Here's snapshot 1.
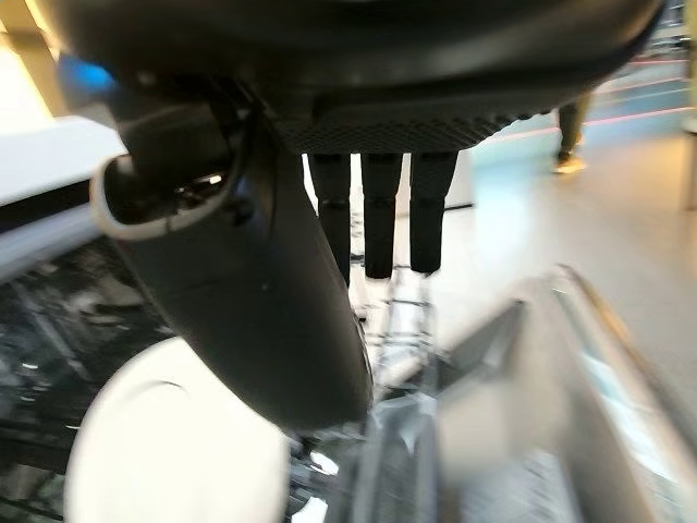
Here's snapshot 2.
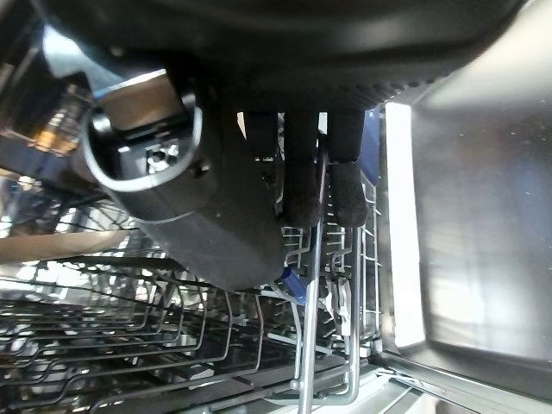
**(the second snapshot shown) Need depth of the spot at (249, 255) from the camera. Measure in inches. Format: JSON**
{"answer_in": 3.7}

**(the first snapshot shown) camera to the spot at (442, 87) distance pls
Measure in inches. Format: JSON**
{"answer_in": 2.0}

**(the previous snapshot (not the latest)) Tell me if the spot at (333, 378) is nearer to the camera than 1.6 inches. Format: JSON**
{"answer": false}

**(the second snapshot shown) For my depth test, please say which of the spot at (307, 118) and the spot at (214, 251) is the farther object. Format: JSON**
{"answer": "spot at (307, 118)"}

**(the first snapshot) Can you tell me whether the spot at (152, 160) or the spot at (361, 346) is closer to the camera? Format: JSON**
{"answer": "spot at (152, 160)"}

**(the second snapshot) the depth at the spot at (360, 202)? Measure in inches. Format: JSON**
{"answer_in": 5.1}

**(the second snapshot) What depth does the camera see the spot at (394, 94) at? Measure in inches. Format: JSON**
{"answer_in": 2.9}

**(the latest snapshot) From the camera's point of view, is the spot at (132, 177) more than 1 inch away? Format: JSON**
{"answer": true}

